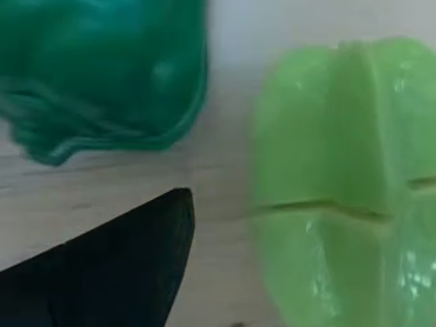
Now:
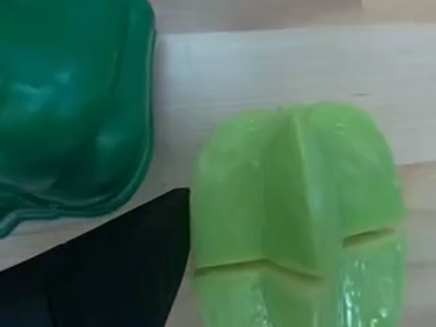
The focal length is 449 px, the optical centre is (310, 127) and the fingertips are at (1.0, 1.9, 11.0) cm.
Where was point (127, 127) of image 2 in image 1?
[183, 57]
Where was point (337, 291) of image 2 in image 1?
[401, 237]
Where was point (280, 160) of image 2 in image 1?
[350, 92]
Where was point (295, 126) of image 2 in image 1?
[366, 56]
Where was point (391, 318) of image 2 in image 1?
out of view
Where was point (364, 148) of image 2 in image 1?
[433, 87]
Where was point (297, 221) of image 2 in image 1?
[366, 157]
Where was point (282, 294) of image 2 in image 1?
[342, 238]
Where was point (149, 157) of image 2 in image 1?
[204, 91]
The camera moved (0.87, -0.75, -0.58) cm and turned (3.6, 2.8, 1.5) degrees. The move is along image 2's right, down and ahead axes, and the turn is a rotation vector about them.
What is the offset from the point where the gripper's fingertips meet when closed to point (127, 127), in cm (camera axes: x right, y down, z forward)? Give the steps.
In image 1: (183, 57)
Lens distortion: small
Without the rotation = (183, 57) rotated by (-3.6, -2.8, -1.5) degrees = (159, 88)
Disparity in y = 88 - 127 = -39 px
Pixels from centre = 88 - 127 = -39 px
Depth = (focal length * move down - pixels from centre * move ahead) / disparity = (449 * (-0.75) - (-39) * (-0.58)) / (-39) = (-336.75 - 22.62) / (-39) = -359.37 / (-39) = 9.2 cm
Right of the camera = (x - centre x) * depth / focal length = (127 - 310) * 9.2 / 449 = -3.7 cm
Down from the camera = (y - centre y) * depth / focal length = (127 - 127) * 9.2 / 449 = 0.0 cm
From the fingertips = (right, down, depth) - fingertips = (-3.7, 0.0, 9.2) - (1.0, 1.9, 11.0) = (-4.7, -1.9, -1.8) cm
Between the fingers? no
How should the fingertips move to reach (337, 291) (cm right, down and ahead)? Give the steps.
In image 1: (401, 237)
Lens distortion: small
Without the rotation = (401, 237) rotated by (-3.6, -2.8, -1.5) degrees = (383, 264)
Disparity in x = 383 - 337 = 46 px
Pixels from centre = 383 - 310 = 73 px
Depth = (focal length * move right - pixels from centre * move ahead) / disparity = (449 * 0.87 - 73 * (-0.58)) / 46 = (390.63 - (-42.34)) / 46 = 432.97 / 46 = 9.4 cm
Right of the camera = (x - centre x) * depth / focal length = (337 - 310) * 9.4 / 449 = 0.6 cm
Down from the camera = (y - centre y) * depth / focal length = (291 - 127) * 9.4 / 449 = 3.4 cm
From the fingertips = (right, down, depth) - fingertips = (0.6, 3.4, 9.4) - (1.0, 1.9, 11.0) = (-0.4, 1.5, -1.6) cm
Between the fingers? yes
